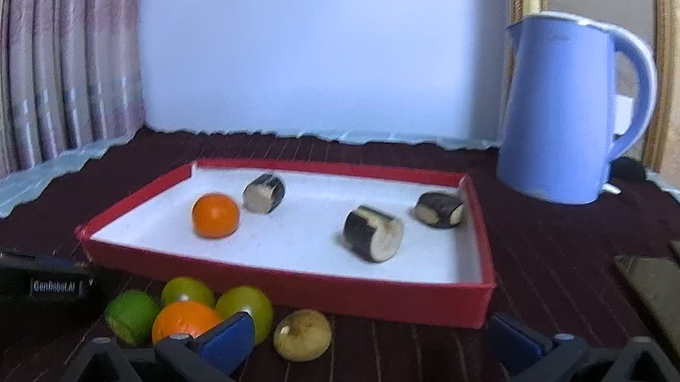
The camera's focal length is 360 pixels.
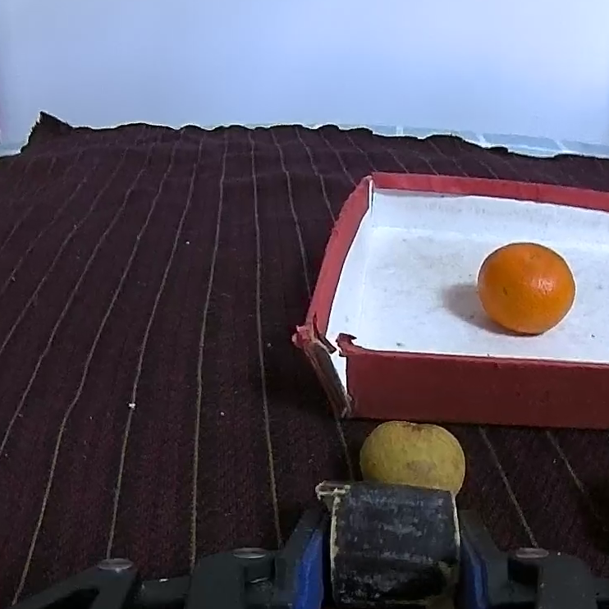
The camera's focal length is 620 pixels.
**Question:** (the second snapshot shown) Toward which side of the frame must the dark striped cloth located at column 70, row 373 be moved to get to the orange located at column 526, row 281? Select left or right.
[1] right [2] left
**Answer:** [1] right

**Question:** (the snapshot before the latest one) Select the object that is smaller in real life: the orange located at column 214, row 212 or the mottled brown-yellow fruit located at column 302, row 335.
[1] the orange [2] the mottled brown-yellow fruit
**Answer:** [2] the mottled brown-yellow fruit

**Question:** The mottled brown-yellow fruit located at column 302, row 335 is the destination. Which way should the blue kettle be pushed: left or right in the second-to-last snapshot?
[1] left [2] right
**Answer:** [1] left

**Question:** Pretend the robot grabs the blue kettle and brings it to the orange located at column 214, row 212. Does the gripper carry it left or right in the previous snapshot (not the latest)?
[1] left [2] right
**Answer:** [1] left

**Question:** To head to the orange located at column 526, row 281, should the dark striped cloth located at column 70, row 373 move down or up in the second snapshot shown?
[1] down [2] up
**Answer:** [2] up

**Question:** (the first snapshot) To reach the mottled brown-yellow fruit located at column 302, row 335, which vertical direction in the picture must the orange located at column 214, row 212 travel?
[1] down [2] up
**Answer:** [1] down

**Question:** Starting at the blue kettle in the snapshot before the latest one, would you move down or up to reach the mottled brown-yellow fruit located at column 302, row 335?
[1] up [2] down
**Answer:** [2] down

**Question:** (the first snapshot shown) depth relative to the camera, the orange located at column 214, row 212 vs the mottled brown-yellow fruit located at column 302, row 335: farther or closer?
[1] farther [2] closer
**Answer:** [1] farther

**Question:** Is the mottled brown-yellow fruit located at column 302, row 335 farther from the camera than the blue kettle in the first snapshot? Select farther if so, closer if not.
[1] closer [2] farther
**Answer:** [1] closer

